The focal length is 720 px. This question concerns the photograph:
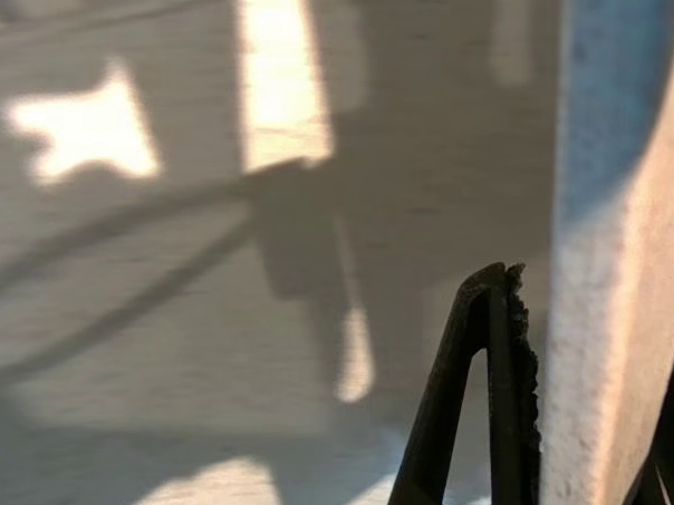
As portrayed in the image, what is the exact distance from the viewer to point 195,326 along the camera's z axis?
229 millimetres

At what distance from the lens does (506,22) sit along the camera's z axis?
0.218 m

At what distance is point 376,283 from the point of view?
0.249 metres

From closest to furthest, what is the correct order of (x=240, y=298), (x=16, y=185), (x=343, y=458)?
(x=16, y=185)
(x=240, y=298)
(x=343, y=458)

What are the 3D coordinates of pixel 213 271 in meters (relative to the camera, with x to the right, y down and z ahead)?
(-0.035, 0.006, 0.222)

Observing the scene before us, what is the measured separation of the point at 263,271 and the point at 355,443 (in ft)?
0.312

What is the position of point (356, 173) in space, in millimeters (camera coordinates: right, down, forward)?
(7, -24, 224)

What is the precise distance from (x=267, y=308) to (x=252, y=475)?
0.241ft

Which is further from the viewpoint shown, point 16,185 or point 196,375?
point 196,375

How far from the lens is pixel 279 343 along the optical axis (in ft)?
0.807

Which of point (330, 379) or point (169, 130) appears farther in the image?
point (330, 379)

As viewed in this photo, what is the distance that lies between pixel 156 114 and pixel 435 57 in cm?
7.9

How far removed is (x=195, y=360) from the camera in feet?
0.771

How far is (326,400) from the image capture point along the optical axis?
0.268 meters

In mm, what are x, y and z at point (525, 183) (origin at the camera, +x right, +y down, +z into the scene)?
(66, -25, 252)

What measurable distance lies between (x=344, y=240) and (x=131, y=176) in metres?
0.066

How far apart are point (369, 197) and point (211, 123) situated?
54 mm

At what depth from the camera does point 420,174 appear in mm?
233

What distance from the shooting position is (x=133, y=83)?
0.188 m

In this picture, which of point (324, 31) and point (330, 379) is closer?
point (324, 31)

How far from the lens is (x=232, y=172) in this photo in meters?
0.209

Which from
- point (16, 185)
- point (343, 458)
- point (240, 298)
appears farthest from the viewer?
point (343, 458)

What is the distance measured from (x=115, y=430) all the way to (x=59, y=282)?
55mm
